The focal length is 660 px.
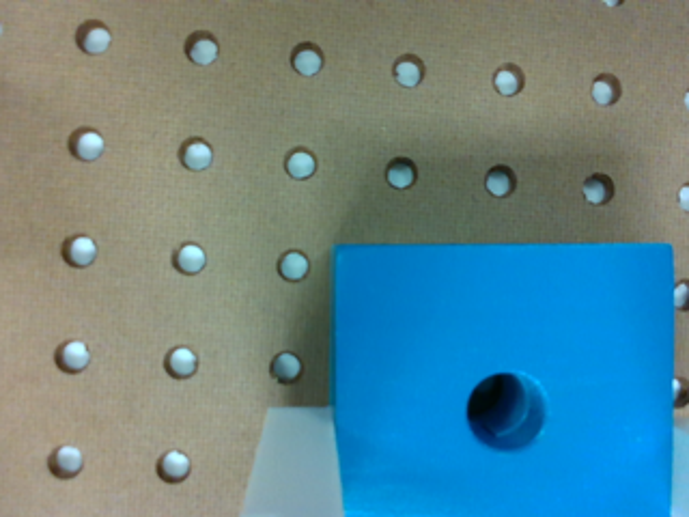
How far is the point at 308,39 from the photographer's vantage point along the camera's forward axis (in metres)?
0.162

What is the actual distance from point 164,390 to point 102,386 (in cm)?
1.5

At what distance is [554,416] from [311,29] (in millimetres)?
105

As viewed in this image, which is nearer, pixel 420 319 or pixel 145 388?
pixel 420 319

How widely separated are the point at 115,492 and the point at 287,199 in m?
0.082

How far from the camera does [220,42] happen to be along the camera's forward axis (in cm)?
16.0

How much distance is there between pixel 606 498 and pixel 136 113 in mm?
132

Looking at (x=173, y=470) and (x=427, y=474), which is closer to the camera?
(x=427, y=474)

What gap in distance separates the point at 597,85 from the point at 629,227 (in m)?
0.037

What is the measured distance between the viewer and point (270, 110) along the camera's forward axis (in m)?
0.162

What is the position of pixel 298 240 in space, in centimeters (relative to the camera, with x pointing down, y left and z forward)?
(-0.4, 1.2, 16.3)

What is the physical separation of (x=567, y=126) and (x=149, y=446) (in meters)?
0.131

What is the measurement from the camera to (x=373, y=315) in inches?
4.92

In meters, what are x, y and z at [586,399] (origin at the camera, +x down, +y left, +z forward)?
(0.027, -0.046, 0.127)

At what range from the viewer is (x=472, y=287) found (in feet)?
0.412

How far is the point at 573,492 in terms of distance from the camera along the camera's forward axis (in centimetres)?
12.8

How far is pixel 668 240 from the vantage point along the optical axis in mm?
171

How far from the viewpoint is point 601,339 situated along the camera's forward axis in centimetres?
12.7

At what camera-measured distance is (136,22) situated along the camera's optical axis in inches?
6.24

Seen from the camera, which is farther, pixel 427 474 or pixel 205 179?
pixel 205 179

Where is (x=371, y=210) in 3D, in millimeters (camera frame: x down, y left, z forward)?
(-12, -6, 164)
